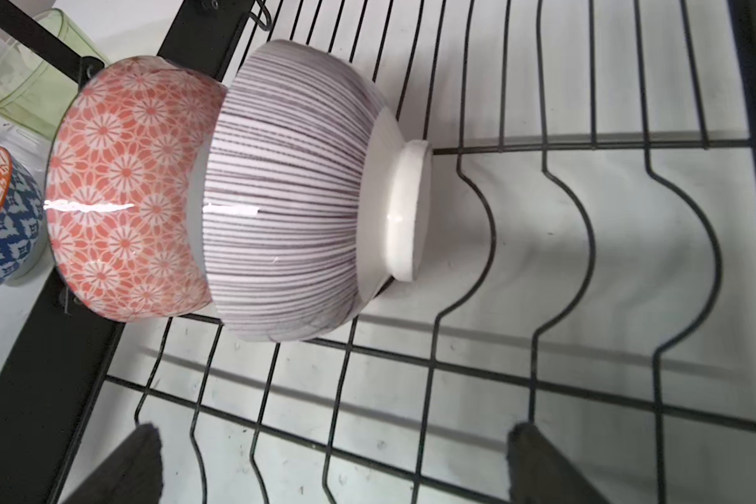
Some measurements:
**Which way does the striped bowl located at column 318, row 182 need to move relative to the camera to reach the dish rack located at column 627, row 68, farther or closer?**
farther

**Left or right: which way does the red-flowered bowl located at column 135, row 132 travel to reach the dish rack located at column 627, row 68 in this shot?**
right

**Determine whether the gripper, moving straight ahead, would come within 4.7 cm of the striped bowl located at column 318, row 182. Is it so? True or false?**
true

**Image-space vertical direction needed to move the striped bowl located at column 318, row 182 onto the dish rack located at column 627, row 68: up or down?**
up

